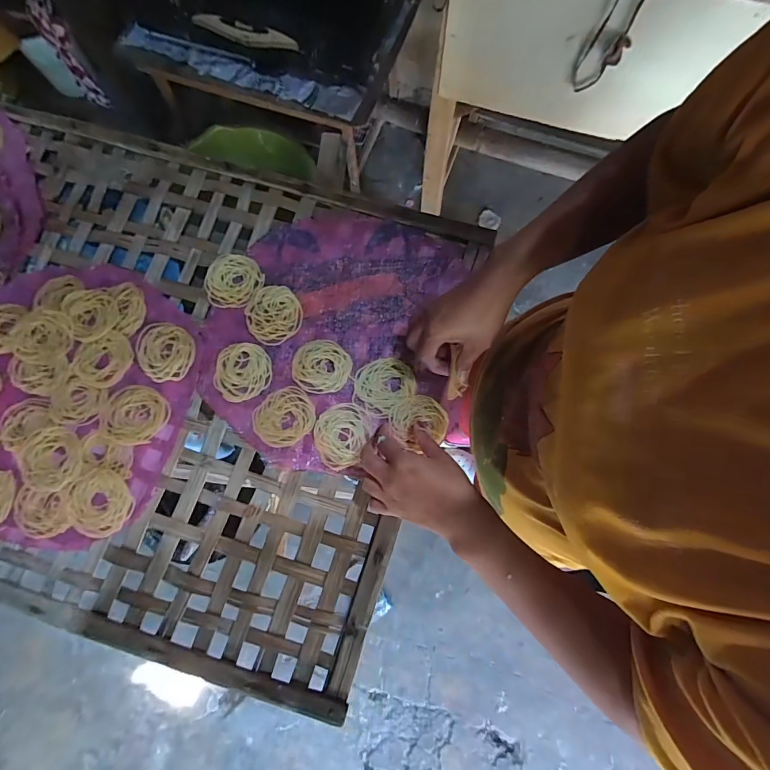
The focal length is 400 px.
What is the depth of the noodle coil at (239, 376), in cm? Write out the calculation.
Edges: (240, 343), (240, 403)
Physical size ≈ 7.4 cm
Size in pixels = 403 - 343 = 60 px
Depth = focal length × physical size / size in pixels = 400 × 7.4 / 60 = 49.3 cm
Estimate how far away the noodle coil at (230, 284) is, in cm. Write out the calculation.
Edges: (204, 281), (264, 281)
Physical size ≈ 7.7 cm
Size in pixels = 264 - 204 = 60 px
Depth = focal length × physical size / size in pixels = 400 × 7.7 / 60 = 51.3 cm
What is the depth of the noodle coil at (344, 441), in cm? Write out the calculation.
Edges: (359, 406), (326, 467)
Physical size ≈ 8.2 cm
Size in pixels = √((359 - 326)² + (467 - 406)²) = 69 px
Depth = focal length × physical size / size in pixels = 400 × 8.2 / 69 = 47.5 cm
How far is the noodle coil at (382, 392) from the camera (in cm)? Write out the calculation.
Edges: (363, 405), (409, 366)
Physical size ≈ 7.2 cm
Size in pixels = √((409 - 363)² + (405 - 366)²) = 60 px
Depth = focal length × physical size / size in pixels = 400 × 7.2 / 60 = 48.0 cm
